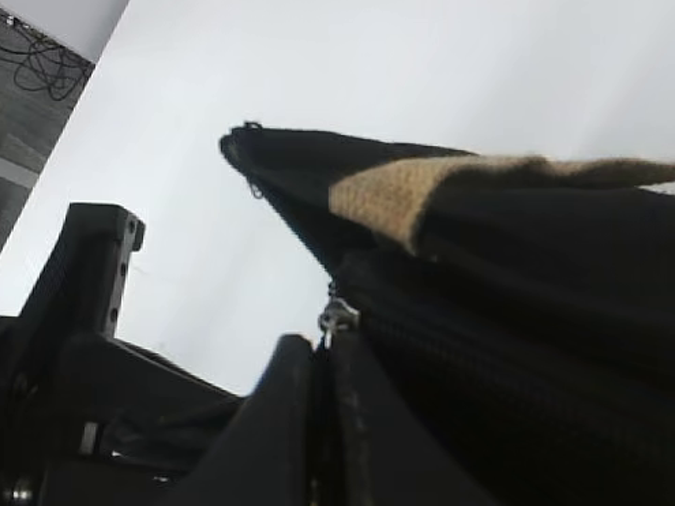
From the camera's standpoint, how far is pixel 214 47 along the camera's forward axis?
0.475 meters

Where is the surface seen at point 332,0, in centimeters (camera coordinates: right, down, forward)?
(-0.3, -15.4, 40.9)

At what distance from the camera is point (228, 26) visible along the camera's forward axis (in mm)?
471

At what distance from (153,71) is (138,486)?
432 mm

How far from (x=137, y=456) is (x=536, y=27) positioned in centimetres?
26.3

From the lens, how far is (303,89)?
1.325ft

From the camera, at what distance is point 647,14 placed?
282 millimetres

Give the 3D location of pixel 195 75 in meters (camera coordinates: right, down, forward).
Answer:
(-0.102, -0.127, 0.480)

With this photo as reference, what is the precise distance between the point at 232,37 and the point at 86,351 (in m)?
0.350

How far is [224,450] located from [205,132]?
39.4 cm

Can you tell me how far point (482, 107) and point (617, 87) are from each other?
0.061 m

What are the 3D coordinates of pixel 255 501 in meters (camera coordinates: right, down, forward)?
(-0.009, 0.026, 0.071)

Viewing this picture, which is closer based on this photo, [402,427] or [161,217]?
[402,427]

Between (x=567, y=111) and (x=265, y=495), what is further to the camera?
(x=567, y=111)

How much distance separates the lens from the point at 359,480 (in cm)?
7.6

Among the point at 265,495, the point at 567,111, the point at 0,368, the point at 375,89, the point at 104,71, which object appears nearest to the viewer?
the point at 265,495

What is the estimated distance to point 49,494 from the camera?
14.6 centimetres

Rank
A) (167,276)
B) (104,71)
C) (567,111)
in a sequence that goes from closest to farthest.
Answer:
(567,111)
(167,276)
(104,71)

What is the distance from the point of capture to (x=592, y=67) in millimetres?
291

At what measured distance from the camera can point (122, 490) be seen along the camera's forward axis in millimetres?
144

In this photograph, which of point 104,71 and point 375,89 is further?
point 104,71

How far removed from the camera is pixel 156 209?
464mm
